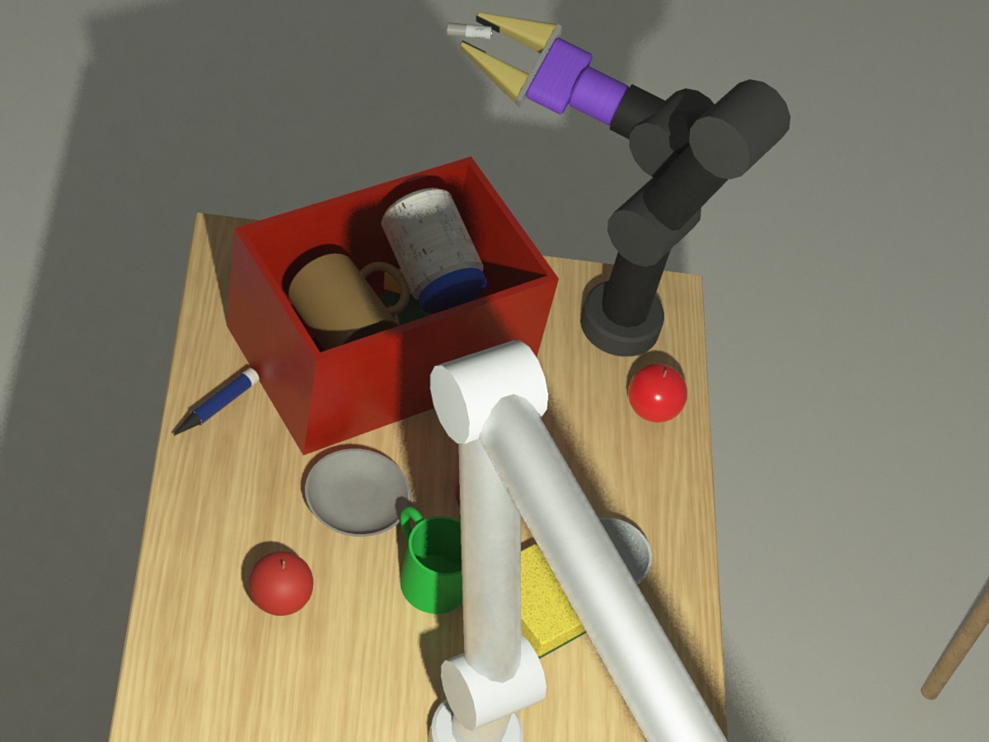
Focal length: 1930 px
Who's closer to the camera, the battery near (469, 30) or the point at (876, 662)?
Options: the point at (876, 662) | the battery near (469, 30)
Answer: the battery near (469, 30)
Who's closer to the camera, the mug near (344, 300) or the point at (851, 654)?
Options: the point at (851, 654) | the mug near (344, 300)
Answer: the mug near (344, 300)
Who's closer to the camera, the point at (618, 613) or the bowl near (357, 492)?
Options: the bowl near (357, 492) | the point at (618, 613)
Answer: the point at (618, 613)
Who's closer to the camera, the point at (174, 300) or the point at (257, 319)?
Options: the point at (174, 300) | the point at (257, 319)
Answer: the point at (257, 319)
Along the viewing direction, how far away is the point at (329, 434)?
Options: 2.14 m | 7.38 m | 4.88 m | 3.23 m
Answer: 2.14 m
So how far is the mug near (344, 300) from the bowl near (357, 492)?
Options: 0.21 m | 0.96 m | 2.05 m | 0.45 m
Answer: 0.21 m
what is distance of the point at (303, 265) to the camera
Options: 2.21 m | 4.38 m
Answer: 2.21 m
